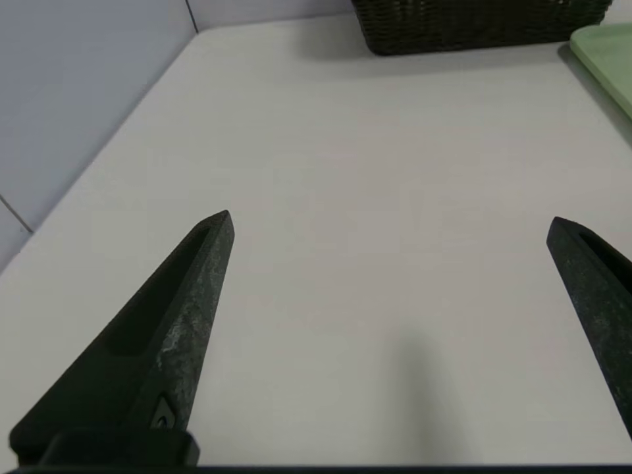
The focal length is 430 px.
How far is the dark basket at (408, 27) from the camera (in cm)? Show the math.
Actual span ≈ 21.5 cm
Edges: (361, 27), (579, 27)
Span in the image = 579 - 361 = 218 px
Depth = focal length · actual span / span in the image = 430 · 21.5 / 218 = 42.4 cm
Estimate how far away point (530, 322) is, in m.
0.202
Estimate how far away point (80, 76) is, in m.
0.352
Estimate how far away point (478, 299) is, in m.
0.215
